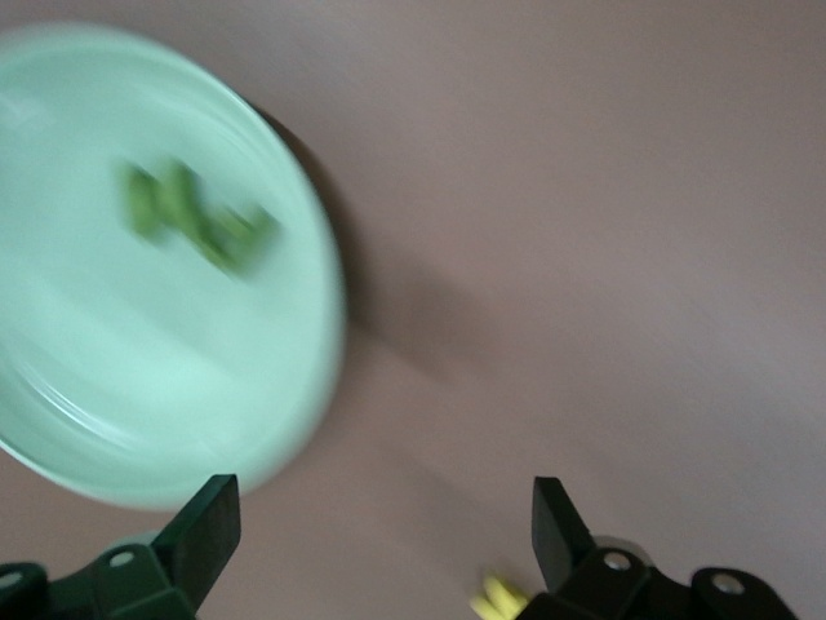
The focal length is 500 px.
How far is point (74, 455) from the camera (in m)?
0.242
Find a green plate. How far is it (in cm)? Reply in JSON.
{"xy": [155, 271], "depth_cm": 22.9}
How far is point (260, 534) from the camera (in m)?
0.261
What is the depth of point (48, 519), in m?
0.277
